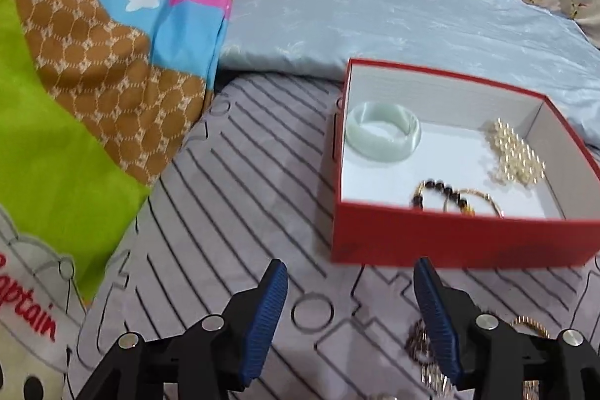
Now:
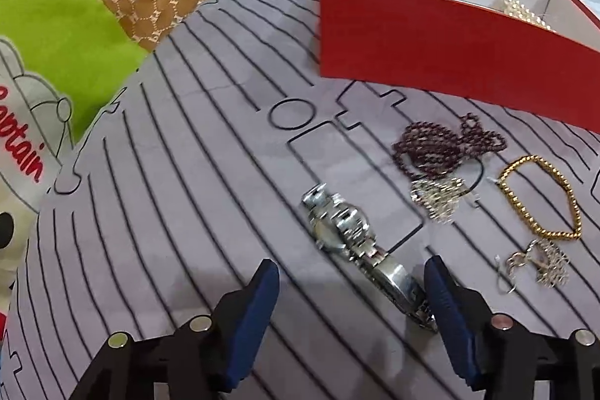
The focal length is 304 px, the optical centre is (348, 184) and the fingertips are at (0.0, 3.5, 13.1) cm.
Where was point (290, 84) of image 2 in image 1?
[304, 275]
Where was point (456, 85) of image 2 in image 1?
[456, 264]
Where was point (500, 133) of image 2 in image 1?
[494, 305]
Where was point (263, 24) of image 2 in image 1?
[263, 186]
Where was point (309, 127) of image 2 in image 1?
[331, 327]
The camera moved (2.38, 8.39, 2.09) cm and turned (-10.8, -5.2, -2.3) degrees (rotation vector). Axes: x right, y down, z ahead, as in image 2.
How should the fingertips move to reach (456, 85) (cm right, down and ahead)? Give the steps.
Same point in image 1: (456, 264)
Lens distortion: too large to triangulate
Depth by eye ≈ 17.4 cm
Right of the camera ≈ 6.7 cm
Down from the camera ≈ -6.2 cm
Offset = (right, down, depth) − fingertips = (6.7, -6.2, 17.4) − (0.0, 3.5, 13.1) = (6.7, -9.7, 4.3) cm
Between the fingers? no
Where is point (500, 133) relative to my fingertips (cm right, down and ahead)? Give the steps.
Same point in image 1: (494, 305)
Lens distortion: too large to triangulate
Depth by eye ≈ 16.8 cm
Right of the camera ≈ 9.3 cm
Down from the camera ≈ -3.2 cm
Offset = (right, down, depth) − fingertips = (9.3, -3.2, 16.8) − (0.0, 3.5, 13.1) = (9.3, -6.7, 3.7) cm
Between the fingers? no
